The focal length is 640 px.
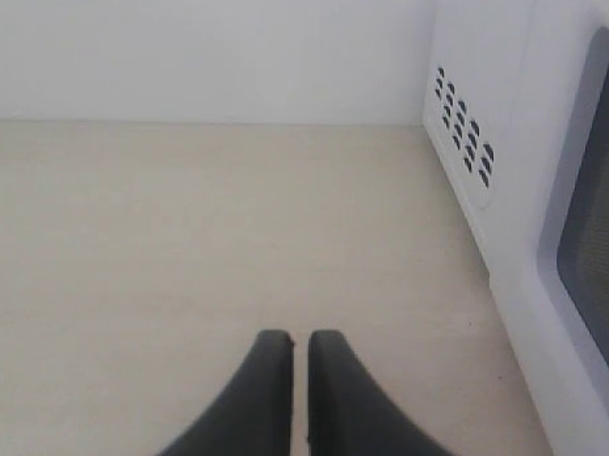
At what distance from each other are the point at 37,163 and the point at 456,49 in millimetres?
383

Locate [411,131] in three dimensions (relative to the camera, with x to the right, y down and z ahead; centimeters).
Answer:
(10.9, -9.9, 66.0)

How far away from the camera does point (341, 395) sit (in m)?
0.090

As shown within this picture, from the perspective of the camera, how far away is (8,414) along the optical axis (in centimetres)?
35.1

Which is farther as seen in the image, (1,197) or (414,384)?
(1,197)

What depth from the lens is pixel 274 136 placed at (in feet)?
2.124

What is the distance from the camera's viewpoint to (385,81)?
2.067 ft

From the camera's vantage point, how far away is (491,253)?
43.2 cm

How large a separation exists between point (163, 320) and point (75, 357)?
0.056 metres

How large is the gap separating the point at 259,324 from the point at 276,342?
0.998ft

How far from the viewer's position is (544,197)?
0.347 m

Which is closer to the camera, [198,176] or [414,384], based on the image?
[414,384]

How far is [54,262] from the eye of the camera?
467 mm

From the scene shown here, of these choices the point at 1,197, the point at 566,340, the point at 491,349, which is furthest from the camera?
the point at 1,197

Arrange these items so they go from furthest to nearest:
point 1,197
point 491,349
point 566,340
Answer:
point 1,197 → point 491,349 → point 566,340

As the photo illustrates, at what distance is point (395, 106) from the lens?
2.119 feet

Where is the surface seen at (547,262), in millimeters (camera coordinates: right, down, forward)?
(133, 19, 354)

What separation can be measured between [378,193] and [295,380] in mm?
455

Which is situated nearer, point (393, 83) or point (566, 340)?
point (566, 340)

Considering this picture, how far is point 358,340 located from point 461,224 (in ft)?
0.534

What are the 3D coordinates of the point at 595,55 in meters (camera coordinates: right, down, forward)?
(0.133, -0.079, 0.298)

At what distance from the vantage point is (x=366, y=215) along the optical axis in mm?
525

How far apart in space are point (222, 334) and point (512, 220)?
7.55 inches
